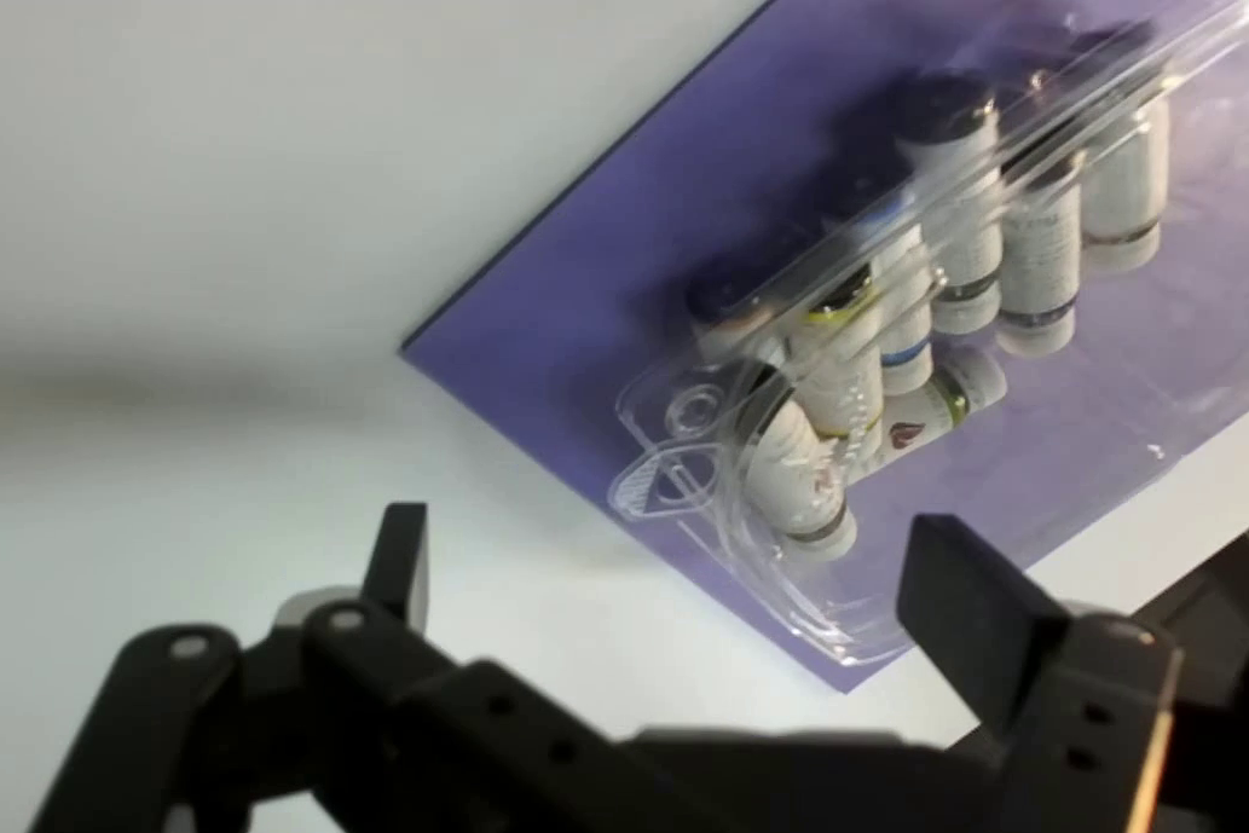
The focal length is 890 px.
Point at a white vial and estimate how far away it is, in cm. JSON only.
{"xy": [948, 131], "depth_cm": 22.1}
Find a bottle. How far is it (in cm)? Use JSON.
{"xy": [867, 201], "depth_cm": 23.3}
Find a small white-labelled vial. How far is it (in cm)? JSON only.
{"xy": [1125, 185], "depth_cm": 25.2}
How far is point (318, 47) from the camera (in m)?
0.187
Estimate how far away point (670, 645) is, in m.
0.374
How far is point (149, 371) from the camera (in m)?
0.223
